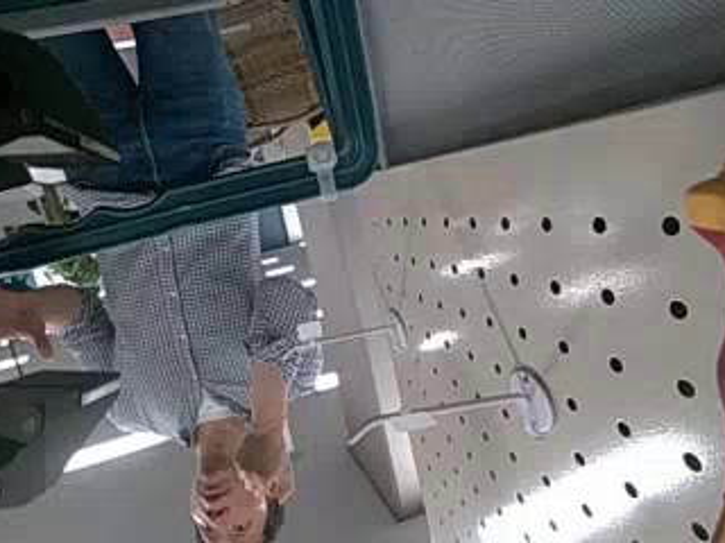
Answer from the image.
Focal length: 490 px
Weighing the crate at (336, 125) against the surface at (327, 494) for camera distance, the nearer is the crate at (336, 125).
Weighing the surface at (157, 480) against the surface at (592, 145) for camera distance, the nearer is the surface at (592, 145).
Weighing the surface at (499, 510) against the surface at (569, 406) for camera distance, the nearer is the surface at (569, 406).
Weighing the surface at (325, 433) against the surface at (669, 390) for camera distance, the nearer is the surface at (669, 390).
